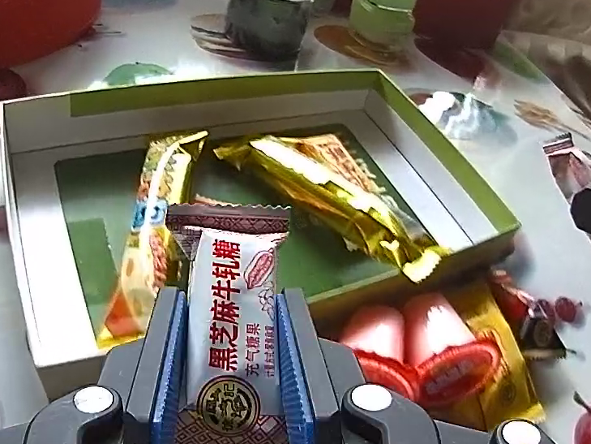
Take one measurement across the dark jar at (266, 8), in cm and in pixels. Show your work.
Physical size ≈ 6.5 cm
Edges: (229, 1), (309, 17)
Size in the image = √((309 - 229)² + (17 - 1)²) = 82 px
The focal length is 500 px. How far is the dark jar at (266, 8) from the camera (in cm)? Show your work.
Distance = focal length × physical size / size in the image = 500 × 6.5 / 82 = 39.6 cm
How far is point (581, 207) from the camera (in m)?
0.173
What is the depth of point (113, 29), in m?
0.379
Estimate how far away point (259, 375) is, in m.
0.103
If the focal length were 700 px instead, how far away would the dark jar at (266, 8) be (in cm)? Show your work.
Distance = focal length × physical size / size in the image = 700 × 6.5 / 82 = 55.5 cm
